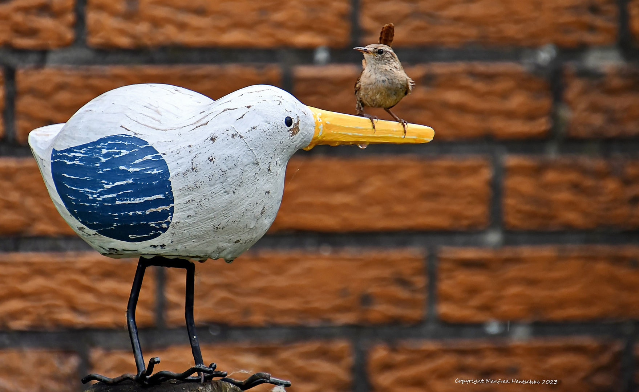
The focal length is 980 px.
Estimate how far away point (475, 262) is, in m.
0.929
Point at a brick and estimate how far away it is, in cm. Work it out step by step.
Pixel: (94, 82)
Edges: (17, 97), (278, 68)
Span in the image = sqrt((278 - 17)^2 + (97 - 68)^2) = 263 px
Real span: about 24.0 cm
Depth = focal length * real span / span in the image = 980 * 24.0 / 263 = 89.4 cm
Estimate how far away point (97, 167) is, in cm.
65.6
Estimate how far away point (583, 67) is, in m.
0.920
